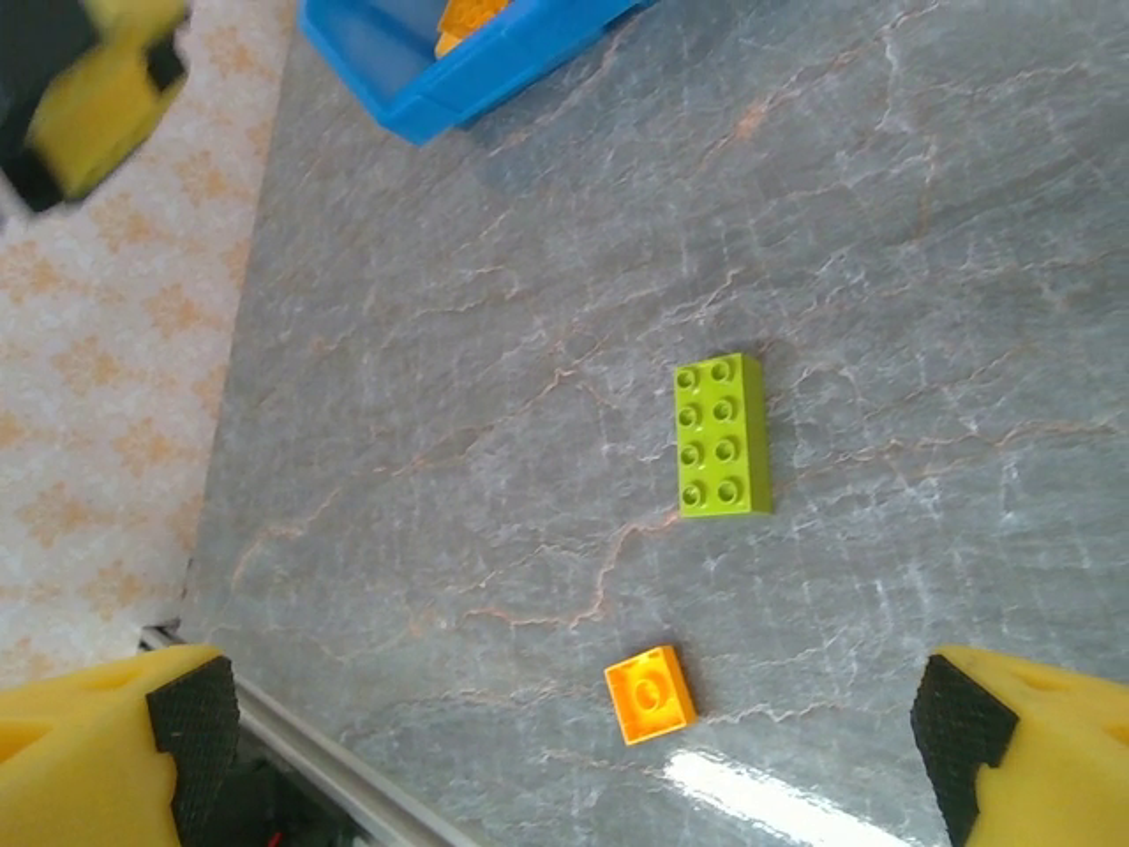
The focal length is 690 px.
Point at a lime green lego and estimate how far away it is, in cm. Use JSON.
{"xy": [718, 392], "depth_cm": 27.9}
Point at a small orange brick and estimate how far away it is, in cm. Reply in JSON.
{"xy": [653, 701], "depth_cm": 28.6}
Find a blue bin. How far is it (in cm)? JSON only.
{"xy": [378, 43], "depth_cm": 43.0}
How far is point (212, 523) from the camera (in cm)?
62.8
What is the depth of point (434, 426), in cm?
43.0
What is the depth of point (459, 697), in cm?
37.6
